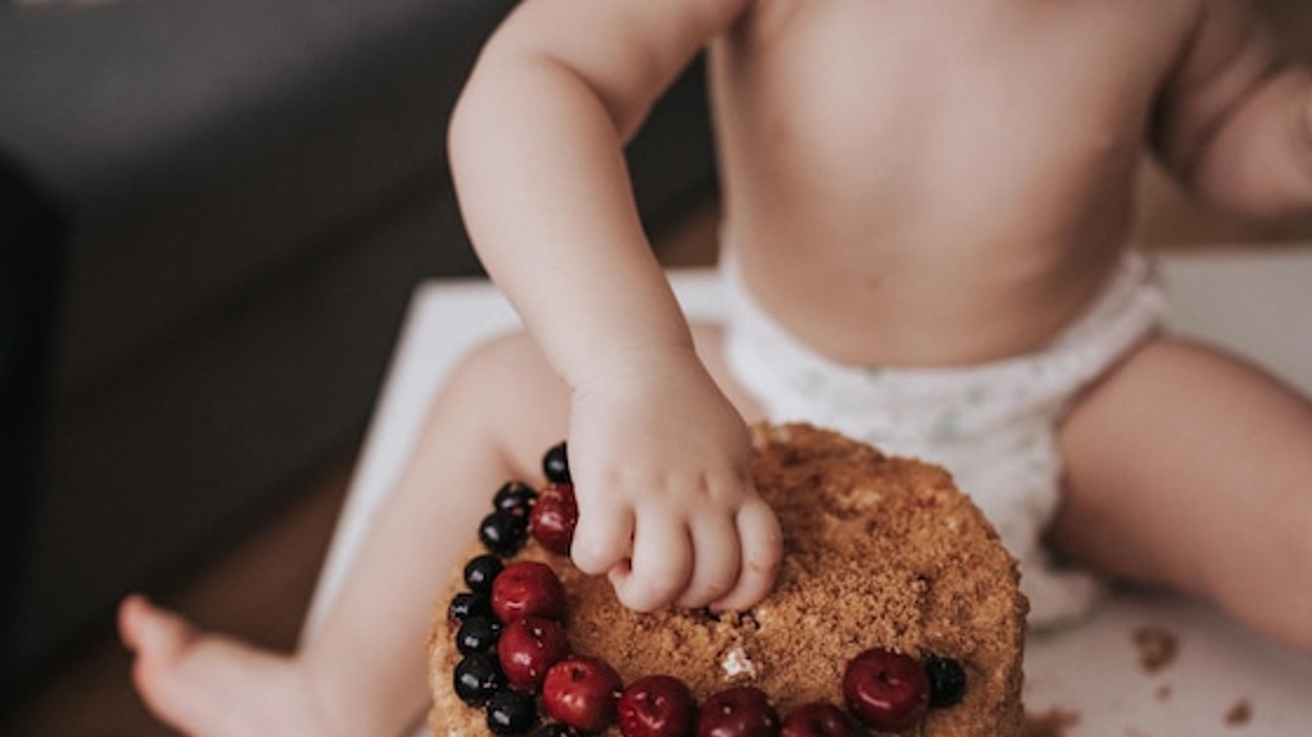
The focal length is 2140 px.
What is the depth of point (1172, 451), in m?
0.758
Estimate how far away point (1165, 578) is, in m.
0.763
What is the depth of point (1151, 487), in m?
0.760
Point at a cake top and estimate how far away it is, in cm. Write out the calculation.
Position in the image: (792, 651)
Endpoints: (458, 674), (1017, 594)
Apparent span = √((1017 - 458)² + (674 - 594)²) = 565 px
Actual span ≈ 15.5 cm
Distance from the camera = focal length · actual span / apparent span = 2140 · 15.5 / 565 = 58.7 cm
